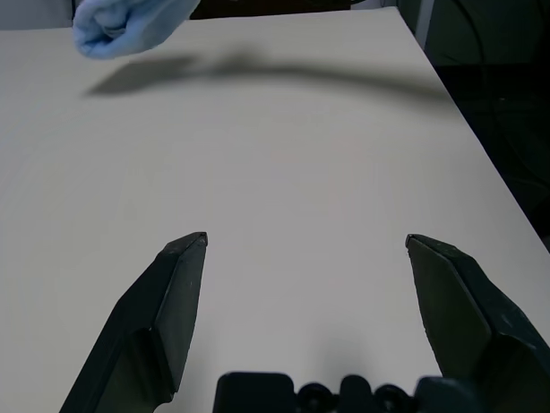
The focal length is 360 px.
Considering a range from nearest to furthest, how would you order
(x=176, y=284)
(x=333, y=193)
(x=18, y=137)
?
1. (x=176, y=284)
2. (x=333, y=193)
3. (x=18, y=137)

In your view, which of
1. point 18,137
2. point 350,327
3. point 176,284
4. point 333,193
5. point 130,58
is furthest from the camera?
point 130,58

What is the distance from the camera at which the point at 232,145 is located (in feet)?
1.21

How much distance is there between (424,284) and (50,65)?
731 mm

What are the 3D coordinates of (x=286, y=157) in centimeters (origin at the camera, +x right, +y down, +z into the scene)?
(1.1, -4.8, 34.7)

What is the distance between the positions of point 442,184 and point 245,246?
0.18 meters

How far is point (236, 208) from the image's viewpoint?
294 millimetres

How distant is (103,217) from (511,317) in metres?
0.29

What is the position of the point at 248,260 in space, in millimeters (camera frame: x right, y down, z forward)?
(-19, 38, 251)

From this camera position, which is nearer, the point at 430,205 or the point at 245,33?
the point at 430,205

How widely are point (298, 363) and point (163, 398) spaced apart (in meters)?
0.12

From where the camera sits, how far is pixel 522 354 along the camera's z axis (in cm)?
7.0

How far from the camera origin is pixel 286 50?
1.892 feet

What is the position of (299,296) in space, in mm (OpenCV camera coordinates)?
(16, 58, 228)

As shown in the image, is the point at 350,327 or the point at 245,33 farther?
the point at 245,33

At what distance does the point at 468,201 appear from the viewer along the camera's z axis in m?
0.28

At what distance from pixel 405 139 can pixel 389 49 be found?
253 mm

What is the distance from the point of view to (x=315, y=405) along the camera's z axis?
0.06 meters

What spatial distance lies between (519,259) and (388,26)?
52.5 cm

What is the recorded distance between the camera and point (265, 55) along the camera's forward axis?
1.860ft

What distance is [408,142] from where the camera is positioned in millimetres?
355

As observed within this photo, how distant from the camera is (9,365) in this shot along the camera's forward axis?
0.663 ft

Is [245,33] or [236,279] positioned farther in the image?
[245,33]
